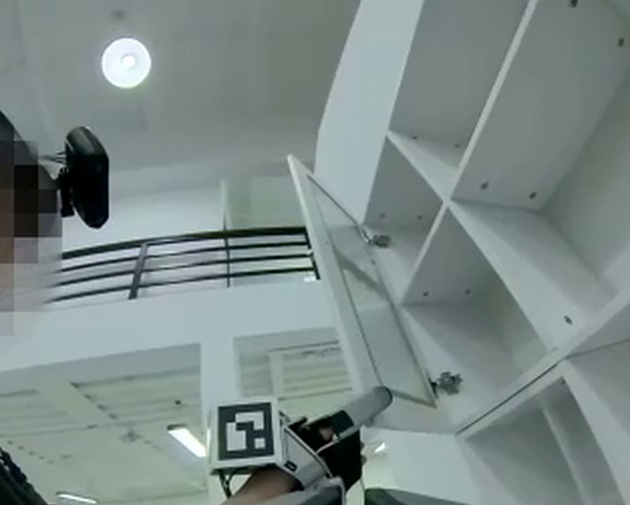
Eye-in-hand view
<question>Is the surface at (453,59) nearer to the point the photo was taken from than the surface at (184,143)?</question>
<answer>Yes.</answer>
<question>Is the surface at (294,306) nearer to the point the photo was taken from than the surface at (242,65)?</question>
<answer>Yes.</answer>
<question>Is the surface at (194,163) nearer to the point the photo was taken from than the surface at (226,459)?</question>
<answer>No.</answer>
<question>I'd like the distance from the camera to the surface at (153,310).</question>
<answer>2.06 m.</answer>
